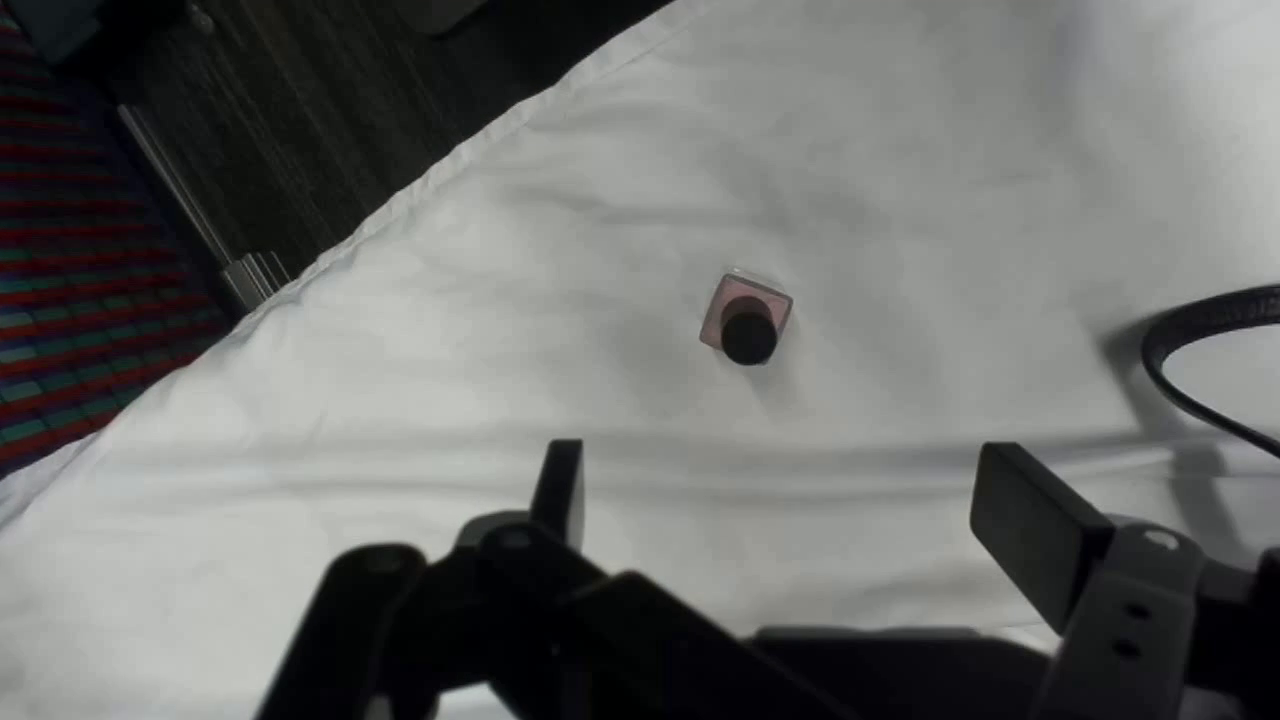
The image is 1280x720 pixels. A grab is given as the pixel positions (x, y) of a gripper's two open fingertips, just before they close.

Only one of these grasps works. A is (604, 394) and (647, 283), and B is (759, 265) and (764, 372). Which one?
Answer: B

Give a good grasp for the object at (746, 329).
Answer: [[678, 334], [805, 310]]

